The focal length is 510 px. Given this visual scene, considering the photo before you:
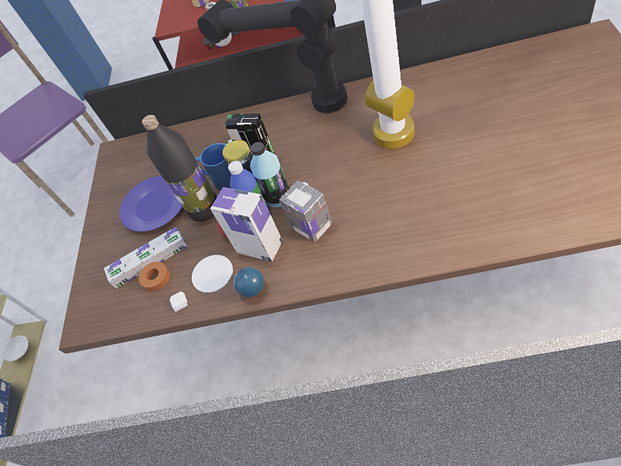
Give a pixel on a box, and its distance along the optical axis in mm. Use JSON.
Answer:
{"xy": [144, 257], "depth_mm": 1241}

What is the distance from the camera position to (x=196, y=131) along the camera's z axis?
1.52m

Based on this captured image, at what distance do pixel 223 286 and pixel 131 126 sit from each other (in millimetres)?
785

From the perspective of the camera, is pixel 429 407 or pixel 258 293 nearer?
pixel 429 407

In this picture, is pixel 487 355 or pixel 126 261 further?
pixel 126 261

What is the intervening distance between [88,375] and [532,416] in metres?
1.80

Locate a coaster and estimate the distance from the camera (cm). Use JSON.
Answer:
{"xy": [212, 273], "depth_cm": 120.9}

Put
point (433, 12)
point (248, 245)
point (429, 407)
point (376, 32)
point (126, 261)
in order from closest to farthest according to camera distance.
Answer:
point (429, 407), point (376, 32), point (248, 245), point (126, 261), point (433, 12)

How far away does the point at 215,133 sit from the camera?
1.50 metres

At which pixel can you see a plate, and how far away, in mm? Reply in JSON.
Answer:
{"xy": [149, 205], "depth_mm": 1382}

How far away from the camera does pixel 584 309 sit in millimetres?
1894

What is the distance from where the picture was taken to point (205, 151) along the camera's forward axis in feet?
4.34

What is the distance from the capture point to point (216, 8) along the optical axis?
1.34 meters

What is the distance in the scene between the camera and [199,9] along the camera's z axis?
1.99 m

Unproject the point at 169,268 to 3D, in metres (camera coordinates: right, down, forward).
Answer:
(-0.343, 0.086, 1.250)

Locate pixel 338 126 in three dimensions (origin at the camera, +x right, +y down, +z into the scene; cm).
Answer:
(7.7, -29.1, 140.4)

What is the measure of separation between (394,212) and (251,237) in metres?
0.34

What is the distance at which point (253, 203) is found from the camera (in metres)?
1.07

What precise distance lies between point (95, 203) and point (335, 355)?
41.55 inches

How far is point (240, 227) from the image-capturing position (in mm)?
1108
